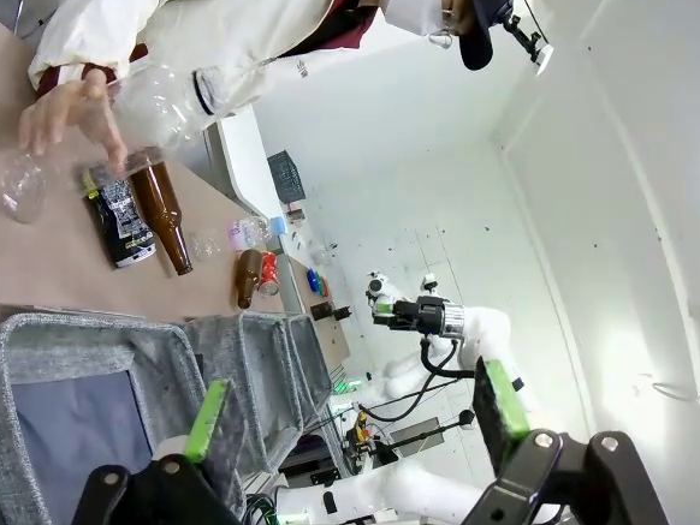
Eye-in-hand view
> Is the camera more than 2.7 m away from point (493, 112)?
[A] Yes
[B] No
[A] Yes
> Determine whether point (23, 501) is located at a distance greater than 0.1 m from the camera.
[A] No
[B] Yes
[B] Yes
> depth of point (355, 197) relative to point (10, 273), how much more
[A] 7.336 m
[B] 2.160 m
[C] 13.521 m
[D] 3.981 m
[D] 3.981 m
> What distance separates point (36, 96) from the camera?
[A] 0.740 m
[B] 1.451 m
[C] 0.377 m
[D] 2.848 m
[C] 0.377 m
> Depth-wise, point (37, 296) or point (278, 406): which comes first?
[A] point (278, 406)
[B] point (37, 296)
[B] point (37, 296)
